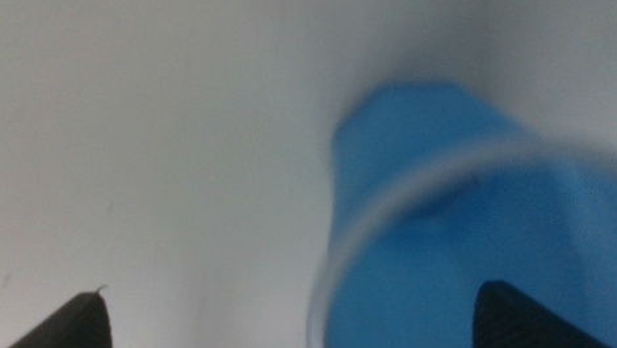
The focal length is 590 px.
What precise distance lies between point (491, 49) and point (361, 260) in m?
0.076

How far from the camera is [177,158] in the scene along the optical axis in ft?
0.572

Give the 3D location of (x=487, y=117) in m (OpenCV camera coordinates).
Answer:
(0.053, -0.017, 0.179)

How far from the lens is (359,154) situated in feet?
0.589

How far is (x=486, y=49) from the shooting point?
6.67 inches

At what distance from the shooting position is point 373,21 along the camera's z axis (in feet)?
0.536

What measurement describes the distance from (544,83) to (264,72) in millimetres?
80

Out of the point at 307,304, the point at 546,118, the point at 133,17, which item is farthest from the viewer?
the point at 307,304

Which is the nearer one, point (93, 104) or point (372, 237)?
point (93, 104)

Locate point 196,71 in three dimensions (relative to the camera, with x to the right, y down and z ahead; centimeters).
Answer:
(-3.1, -2.9, 16.4)

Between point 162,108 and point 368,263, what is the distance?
0.083 meters

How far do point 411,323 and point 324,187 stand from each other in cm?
5.2

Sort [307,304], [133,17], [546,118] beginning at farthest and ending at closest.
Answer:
[307,304] → [546,118] → [133,17]

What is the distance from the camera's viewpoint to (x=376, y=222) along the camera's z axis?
0.616ft

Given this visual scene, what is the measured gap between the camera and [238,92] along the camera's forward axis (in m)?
0.168

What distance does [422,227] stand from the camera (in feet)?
0.652

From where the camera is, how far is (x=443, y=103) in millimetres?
176

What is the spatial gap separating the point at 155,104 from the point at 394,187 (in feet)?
0.244

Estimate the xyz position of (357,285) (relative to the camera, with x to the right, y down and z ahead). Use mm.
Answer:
(16, 36, 194)

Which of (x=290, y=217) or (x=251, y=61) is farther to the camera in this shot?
(x=290, y=217)

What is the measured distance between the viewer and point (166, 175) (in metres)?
0.176

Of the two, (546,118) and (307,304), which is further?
(307,304)

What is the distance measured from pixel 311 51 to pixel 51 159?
8.2cm
